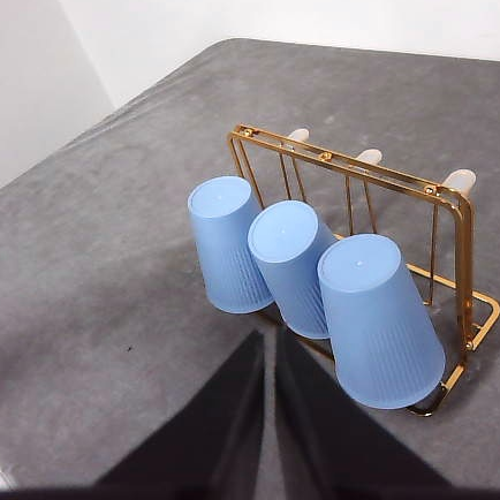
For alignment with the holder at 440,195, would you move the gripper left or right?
Right.

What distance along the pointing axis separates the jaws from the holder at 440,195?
Around 216 millimeters.

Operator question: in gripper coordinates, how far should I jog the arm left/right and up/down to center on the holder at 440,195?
112 millimeters right, then 34 millimeters down.

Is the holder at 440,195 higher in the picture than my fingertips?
Yes.

